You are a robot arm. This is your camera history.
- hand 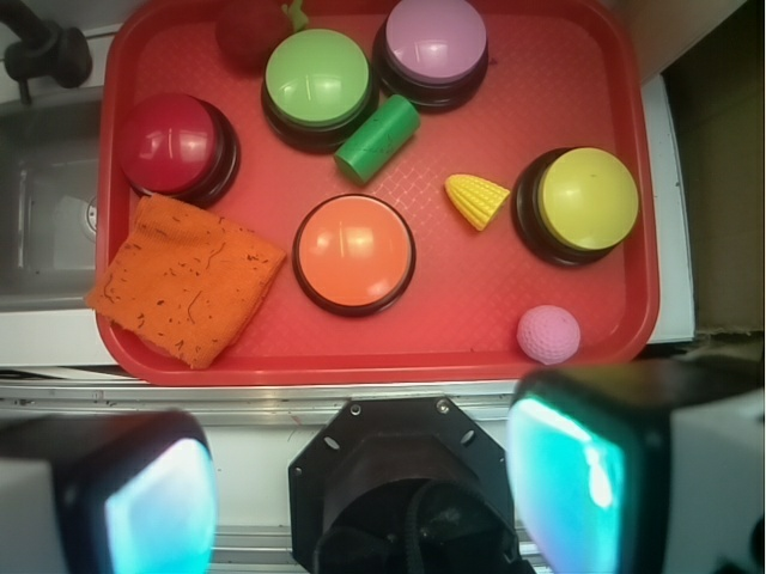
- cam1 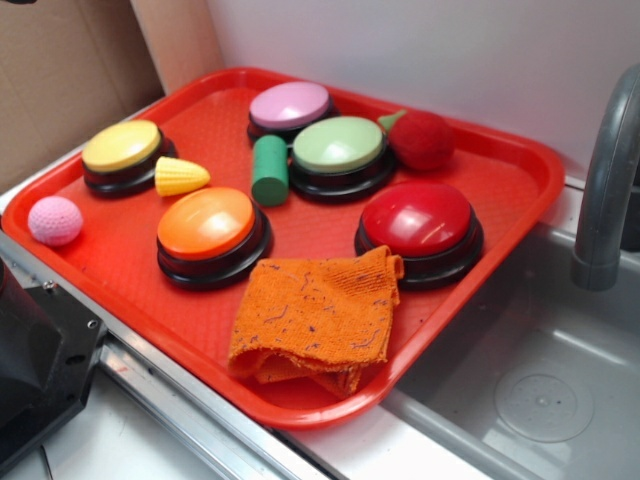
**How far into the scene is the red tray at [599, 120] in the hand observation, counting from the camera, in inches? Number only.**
11.6

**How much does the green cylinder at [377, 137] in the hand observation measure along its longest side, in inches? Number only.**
2.5

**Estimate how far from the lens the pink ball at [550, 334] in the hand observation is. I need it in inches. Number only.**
10.4

